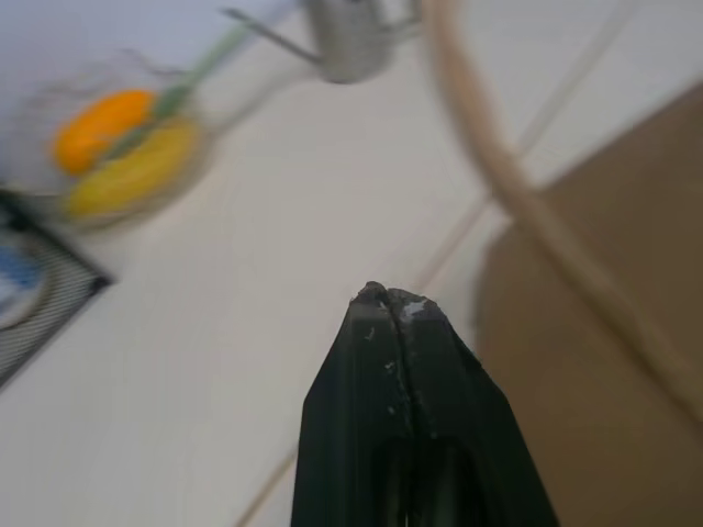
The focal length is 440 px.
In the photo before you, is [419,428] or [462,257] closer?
[419,428]

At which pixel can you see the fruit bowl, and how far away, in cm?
(122, 154), 38.4 cm

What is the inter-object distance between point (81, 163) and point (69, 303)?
0.135m

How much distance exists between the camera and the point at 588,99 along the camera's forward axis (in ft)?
1.073

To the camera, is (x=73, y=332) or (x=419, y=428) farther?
(x=73, y=332)

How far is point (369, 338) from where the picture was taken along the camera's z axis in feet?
0.236

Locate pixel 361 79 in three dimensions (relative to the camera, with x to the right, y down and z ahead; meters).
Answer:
(0.014, -0.188, 0.429)

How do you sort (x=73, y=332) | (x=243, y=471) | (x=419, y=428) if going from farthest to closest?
(x=73, y=332)
(x=243, y=471)
(x=419, y=428)

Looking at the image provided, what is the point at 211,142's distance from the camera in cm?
42.9

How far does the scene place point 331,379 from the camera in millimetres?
70

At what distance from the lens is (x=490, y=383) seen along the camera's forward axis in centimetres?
6.7

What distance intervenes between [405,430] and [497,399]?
0.016 m

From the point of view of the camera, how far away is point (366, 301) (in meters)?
0.083

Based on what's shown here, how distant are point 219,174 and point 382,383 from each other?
368 mm

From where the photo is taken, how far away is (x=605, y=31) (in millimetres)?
377

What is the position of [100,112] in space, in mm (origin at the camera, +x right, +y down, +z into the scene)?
(-226, -143, 392)

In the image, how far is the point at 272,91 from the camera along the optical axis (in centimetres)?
46.2
